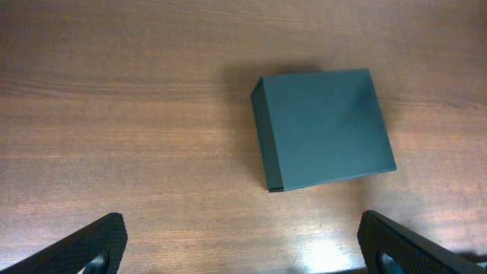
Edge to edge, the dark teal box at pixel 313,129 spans twenty-one centimetres.
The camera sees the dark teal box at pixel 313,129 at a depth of thirty-nine centimetres.
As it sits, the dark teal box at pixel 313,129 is eight centimetres tall.
